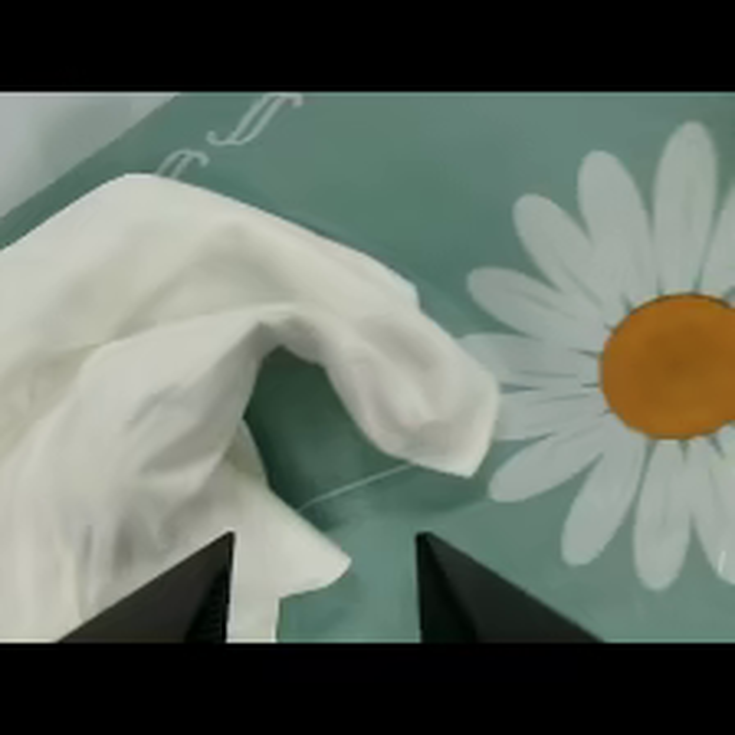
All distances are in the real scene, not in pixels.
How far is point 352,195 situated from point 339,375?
5.6 centimetres

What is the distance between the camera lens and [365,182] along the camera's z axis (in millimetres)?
230

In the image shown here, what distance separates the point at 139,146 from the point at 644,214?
161mm

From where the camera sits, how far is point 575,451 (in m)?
0.226

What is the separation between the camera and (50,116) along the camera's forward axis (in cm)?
26.4

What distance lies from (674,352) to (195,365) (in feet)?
0.456

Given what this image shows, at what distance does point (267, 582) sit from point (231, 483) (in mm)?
34

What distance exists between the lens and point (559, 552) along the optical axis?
234mm

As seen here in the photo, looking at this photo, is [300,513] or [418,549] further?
[300,513]

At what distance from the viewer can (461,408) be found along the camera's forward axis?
0.749 feet

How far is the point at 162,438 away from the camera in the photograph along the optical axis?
236 mm

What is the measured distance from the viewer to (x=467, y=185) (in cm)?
22.0

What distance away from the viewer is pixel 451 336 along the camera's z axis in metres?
0.231

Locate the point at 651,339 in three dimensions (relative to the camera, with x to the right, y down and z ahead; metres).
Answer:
(0.093, -0.019, 0.212)

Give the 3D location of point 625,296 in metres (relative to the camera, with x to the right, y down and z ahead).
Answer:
(0.086, -0.031, 0.212)

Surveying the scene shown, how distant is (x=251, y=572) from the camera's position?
241 mm

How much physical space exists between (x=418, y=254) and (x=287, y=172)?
50 millimetres

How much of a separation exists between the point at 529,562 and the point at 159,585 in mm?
130

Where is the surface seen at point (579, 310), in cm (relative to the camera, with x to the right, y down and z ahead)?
(7.5, -2.8, 21.7)
